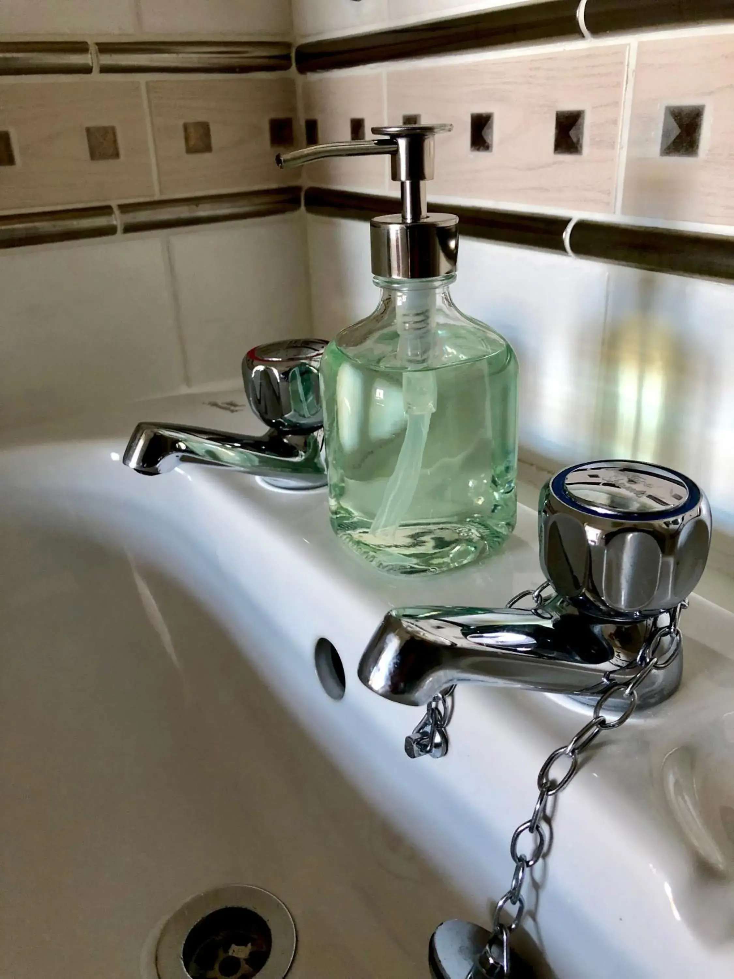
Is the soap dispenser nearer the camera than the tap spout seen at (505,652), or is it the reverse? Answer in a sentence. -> Looking at the soap dispenser and the tap spout seen at (505,652), the camera sits closer to the tap spout.
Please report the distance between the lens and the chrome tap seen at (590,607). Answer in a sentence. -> The range from the camera to the chrome tap seen at (590,607) is 14.3 inches.
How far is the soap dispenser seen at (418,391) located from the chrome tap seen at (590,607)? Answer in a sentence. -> The straight-line distance between the soap dispenser seen at (418,391) and the chrome tap seen at (590,607) is 4.6 inches.
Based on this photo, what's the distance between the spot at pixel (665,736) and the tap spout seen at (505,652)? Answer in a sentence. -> The spot at pixel (665,736) and the tap spout seen at (505,652) are 2.6 inches apart.
